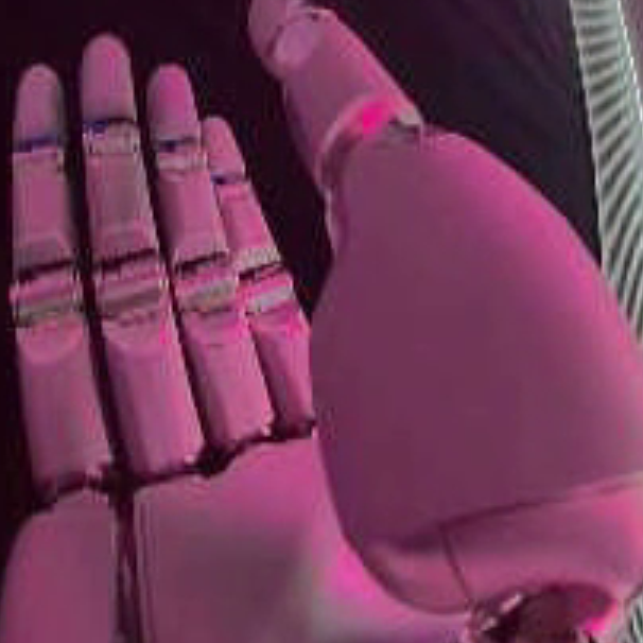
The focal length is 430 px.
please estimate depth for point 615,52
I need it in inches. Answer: 49.5 inches
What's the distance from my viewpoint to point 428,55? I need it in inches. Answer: 36.2 inches
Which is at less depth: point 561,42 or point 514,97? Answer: Point 514,97
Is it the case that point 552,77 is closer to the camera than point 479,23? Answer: No
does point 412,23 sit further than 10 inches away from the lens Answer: Yes
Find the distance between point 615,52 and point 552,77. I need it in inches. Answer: 13.7 inches
